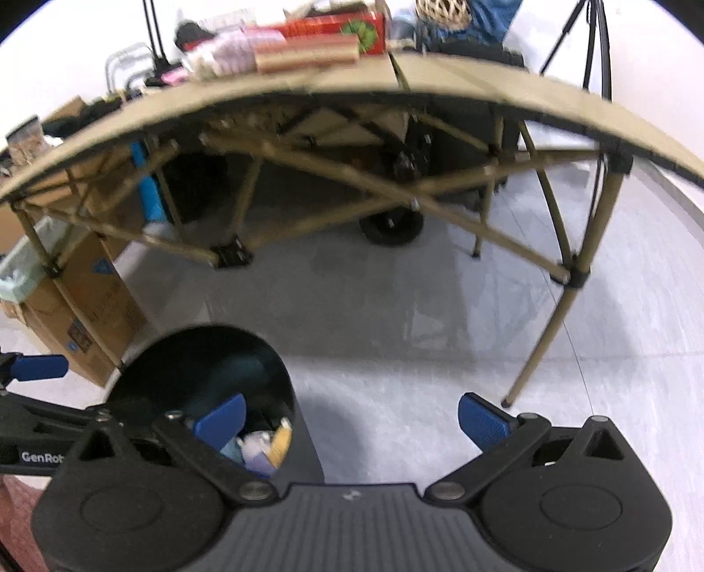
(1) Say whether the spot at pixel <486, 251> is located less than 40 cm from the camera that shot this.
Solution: no
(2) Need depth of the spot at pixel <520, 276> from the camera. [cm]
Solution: Looks like 76.0 cm.
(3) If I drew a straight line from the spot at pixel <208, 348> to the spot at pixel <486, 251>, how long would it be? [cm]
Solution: My estimate is 74.5 cm.
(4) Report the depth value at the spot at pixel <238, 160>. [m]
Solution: I'd estimate 1.315 m.
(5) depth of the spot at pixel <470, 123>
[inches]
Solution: The spot at pixel <470, 123> sits about 27.2 in away.
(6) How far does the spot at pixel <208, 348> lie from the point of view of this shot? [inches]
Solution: I'd estimate 13.9 in.
